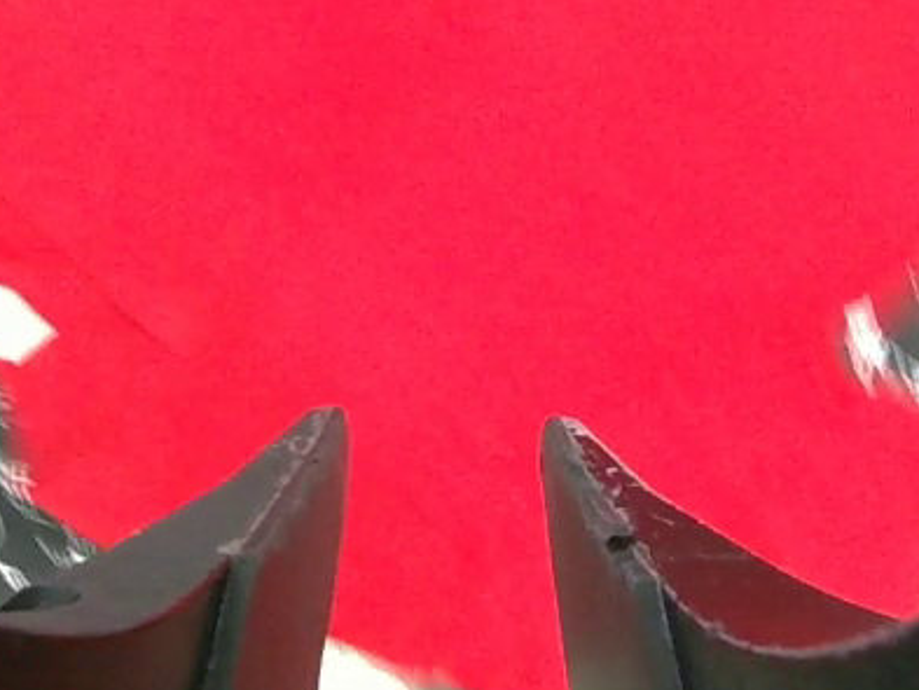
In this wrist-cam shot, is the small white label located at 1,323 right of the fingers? Nope.
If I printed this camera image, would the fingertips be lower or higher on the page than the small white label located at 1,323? Lower.
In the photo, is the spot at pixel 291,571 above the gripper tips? Nope.
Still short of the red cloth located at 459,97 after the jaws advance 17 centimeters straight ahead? Yep.
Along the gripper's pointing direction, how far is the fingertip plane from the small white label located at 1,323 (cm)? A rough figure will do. 15 centimeters.
